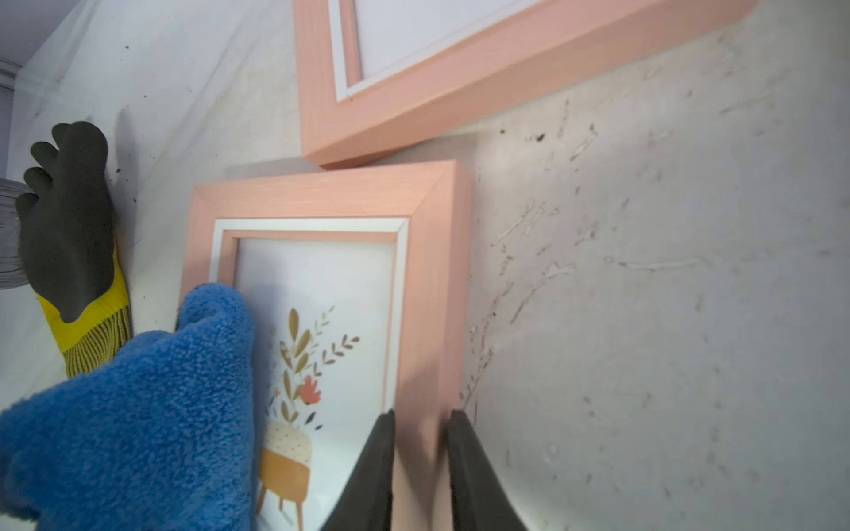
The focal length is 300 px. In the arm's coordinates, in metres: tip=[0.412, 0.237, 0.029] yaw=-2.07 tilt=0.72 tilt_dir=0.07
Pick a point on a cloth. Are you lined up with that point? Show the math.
Cloth: at (138, 413)
Where the gripper would land if lowered straight down: (422, 431)
Offset right in the image: about -0.100 m
Offset up in the image: about -0.001 m
Image right, in the arm's axes = (cos(yaw), sin(yaw)) = (cos(-2.07), sin(-2.07)) = (-0.479, -0.878)
Image up, in the arm's axes = (-sin(yaw), cos(yaw)) = (0.878, -0.479)
Move = offset right * image right + offset up * image up = -0.100 * (-0.479, -0.878) + (-0.001) * (0.878, -0.479) = (0.047, 0.088) m
New position = tip + move = (0.412, 0.237) + (0.047, 0.088) = (0.459, 0.325) m
Distance to move = sqrt(0.047^2 + 0.088^2) = 0.100 m
Lined up (within 0.02 m)? 0.100 >= 0.02, so no
